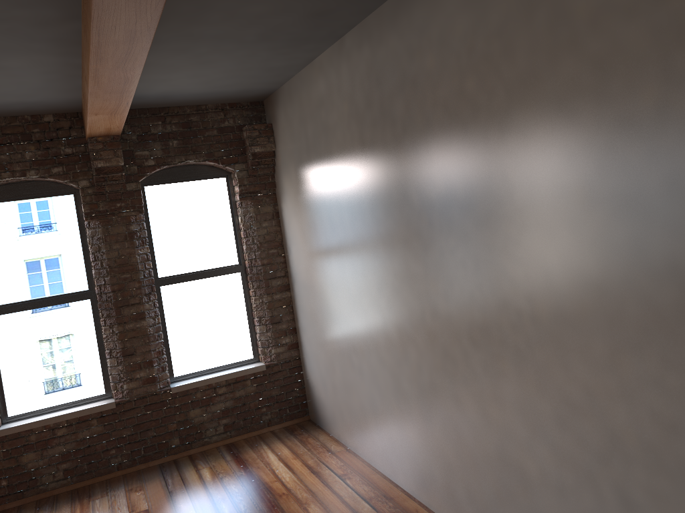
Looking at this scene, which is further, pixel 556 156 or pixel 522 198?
pixel 522 198

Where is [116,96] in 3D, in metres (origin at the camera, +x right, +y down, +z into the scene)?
(-1.52, -0.89, 3.98)

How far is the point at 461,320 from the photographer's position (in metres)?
3.43

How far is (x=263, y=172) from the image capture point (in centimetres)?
608

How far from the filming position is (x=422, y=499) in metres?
4.21

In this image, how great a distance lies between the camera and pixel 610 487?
2.58 metres

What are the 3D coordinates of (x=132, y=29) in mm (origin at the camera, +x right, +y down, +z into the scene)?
(-982, -932, 2766)

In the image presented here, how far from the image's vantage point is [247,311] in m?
6.23

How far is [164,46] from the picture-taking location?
12.9 ft

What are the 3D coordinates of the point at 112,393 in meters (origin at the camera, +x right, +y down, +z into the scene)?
(-2.17, 1.55, 5.61)

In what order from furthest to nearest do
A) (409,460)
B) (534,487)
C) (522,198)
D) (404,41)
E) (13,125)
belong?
1. (13,125)
2. (409,460)
3. (404,41)
4. (534,487)
5. (522,198)

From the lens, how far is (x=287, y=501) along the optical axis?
14.9 feet

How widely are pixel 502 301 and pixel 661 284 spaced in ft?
3.14

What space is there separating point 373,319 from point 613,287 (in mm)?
2319

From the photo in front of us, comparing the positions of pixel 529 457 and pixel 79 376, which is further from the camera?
pixel 79 376

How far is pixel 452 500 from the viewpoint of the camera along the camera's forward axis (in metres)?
3.83

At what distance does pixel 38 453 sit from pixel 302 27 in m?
4.34

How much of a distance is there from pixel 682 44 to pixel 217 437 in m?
5.32

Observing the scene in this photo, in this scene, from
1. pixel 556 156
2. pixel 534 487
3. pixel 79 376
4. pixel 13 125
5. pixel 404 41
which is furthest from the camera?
pixel 79 376

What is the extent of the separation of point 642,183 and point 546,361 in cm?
102

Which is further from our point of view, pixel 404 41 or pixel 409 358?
pixel 409 358

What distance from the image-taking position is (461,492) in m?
3.71

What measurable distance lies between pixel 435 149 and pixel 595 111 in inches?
45.6
